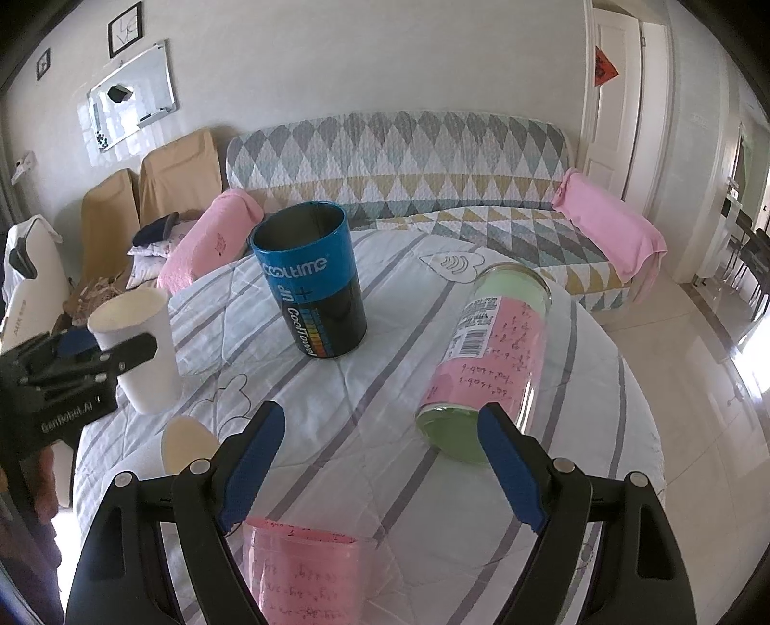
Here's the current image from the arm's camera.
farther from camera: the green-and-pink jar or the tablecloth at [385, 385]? The tablecloth, by depth.
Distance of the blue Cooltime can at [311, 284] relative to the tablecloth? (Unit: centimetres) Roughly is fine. Approximately 9 centimetres.
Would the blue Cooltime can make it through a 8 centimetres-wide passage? Yep.
